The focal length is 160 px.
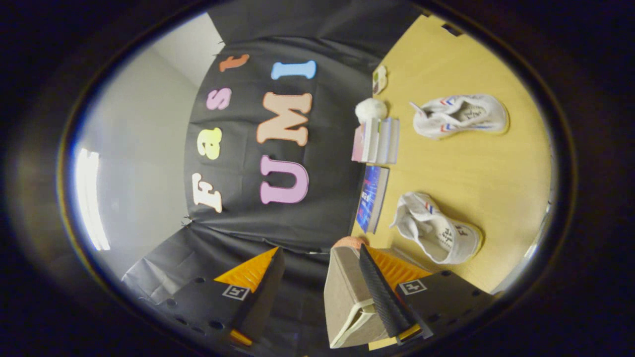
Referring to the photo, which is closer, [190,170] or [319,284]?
[319,284]

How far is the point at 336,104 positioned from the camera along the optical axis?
854 mm

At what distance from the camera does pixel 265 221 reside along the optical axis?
101.8 cm

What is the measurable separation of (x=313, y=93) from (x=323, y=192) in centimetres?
70.4

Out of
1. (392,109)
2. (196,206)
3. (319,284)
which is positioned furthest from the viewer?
(196,206)

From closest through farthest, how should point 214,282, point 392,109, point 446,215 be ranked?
point 214,282 → point 446,215 → point 392,109

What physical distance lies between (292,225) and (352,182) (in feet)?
1.620

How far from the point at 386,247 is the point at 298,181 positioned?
658mm

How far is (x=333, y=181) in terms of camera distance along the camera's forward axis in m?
0.953

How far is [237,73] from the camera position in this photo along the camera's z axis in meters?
0.815

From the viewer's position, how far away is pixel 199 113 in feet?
2.925

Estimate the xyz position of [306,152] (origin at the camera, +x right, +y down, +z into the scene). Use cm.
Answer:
(-8.3, -21.4, 92.4)

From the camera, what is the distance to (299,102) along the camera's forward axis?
859mm

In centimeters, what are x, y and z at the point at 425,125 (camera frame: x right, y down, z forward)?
(21.6, -14.0, 26.6)

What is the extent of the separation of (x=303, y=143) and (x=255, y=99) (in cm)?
49.3

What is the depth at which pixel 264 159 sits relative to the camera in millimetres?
939

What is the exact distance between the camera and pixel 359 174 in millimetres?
935

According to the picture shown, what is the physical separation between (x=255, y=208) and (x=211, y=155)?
546 mm

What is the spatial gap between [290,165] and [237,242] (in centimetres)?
71.3

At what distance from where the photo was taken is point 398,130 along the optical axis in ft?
1.586

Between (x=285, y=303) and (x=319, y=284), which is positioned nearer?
(x=285, y=303)

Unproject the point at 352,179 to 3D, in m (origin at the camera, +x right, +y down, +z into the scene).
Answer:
(0.187, -0.033, 0.944)

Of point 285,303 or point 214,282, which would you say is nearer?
point 214,282
